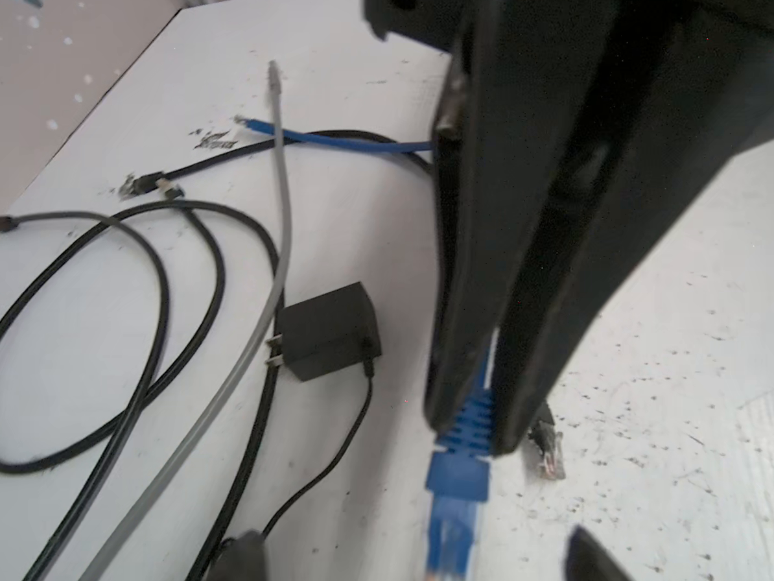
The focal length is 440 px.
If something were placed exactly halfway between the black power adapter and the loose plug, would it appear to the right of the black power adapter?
Yes
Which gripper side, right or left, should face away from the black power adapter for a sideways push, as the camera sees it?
Right
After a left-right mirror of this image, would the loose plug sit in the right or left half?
Left
